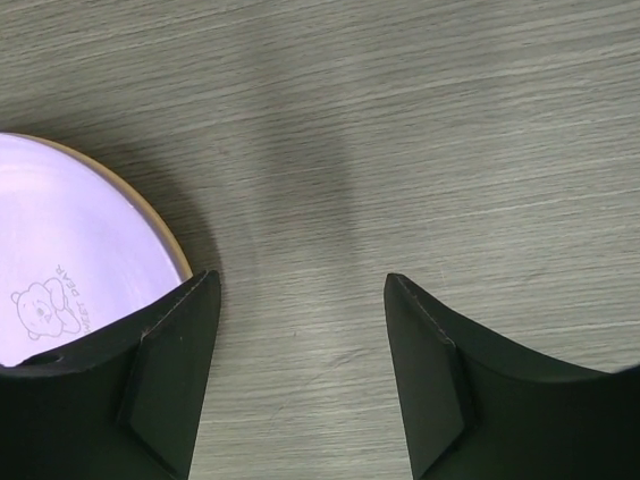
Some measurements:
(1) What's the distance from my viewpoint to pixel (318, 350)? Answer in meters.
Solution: Approximately 0.246 meters.
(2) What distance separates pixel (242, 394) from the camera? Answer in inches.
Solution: It's 10.1 inches away.
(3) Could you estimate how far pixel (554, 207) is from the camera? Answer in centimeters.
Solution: Estimated at 21.7 centimeters.
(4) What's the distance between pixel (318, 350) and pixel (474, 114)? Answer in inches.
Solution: Just about 5.7 inches.
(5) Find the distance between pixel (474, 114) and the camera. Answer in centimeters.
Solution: 21.0 centimeters from the camera.
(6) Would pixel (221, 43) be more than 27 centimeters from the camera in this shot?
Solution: no
